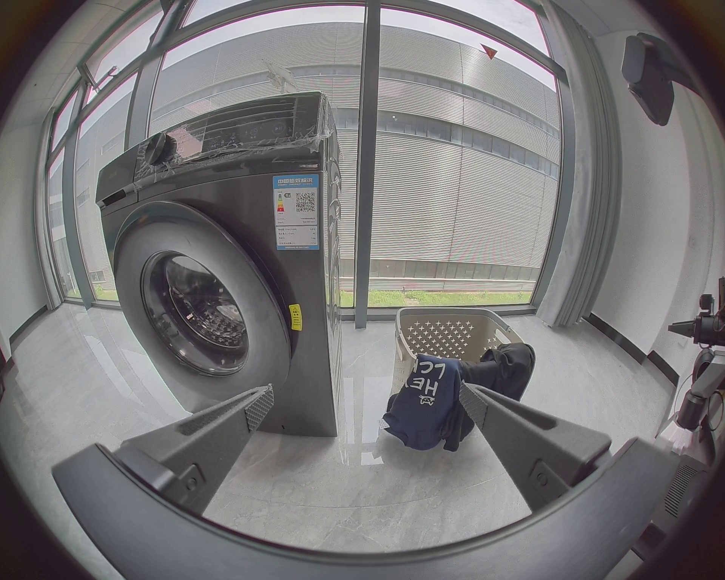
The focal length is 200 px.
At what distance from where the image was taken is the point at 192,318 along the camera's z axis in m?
0.436

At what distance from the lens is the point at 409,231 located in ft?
3.574

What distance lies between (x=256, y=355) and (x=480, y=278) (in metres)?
1.397

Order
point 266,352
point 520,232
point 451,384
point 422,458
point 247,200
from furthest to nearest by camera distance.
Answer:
point 520,232, point 422,458, point 451,384, point 266,352, point 247,200

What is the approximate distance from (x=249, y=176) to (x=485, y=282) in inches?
58.11

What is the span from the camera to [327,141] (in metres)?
0.243

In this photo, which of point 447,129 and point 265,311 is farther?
point 447,129

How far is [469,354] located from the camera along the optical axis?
0.715m

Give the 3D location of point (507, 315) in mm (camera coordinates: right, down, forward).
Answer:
(1120, 195, 1301)

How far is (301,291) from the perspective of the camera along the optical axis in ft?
1.046

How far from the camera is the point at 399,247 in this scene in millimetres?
1124

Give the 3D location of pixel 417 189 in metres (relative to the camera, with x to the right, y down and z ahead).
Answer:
(0.302, -0.553, 0.991)

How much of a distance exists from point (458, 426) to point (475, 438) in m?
0.232

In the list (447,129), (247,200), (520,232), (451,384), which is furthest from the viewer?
(520,232)

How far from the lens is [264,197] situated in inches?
9.93

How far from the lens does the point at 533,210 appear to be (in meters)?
1.060

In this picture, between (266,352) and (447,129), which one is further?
(447,129)

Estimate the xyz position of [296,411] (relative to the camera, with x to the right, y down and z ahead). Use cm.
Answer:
(-17.8, 32.7, 46.4)

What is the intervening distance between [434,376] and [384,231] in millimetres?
852

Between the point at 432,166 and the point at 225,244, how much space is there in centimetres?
109.6

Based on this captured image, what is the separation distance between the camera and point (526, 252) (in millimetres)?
1194

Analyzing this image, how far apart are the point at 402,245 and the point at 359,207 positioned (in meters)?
0.379

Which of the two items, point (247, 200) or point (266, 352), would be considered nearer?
point (247, 200)
